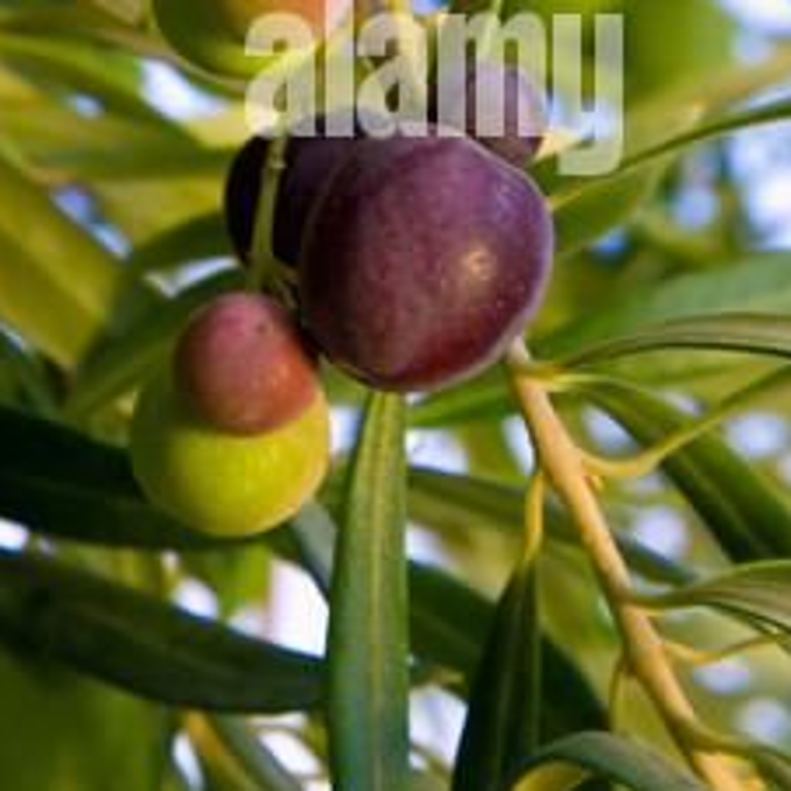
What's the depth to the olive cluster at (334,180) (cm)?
Roughly 31 cm

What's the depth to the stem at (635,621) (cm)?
Roughly 35 cm

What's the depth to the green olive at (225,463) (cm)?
Roughly 33 cm

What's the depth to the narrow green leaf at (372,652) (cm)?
Roughly 34 cm

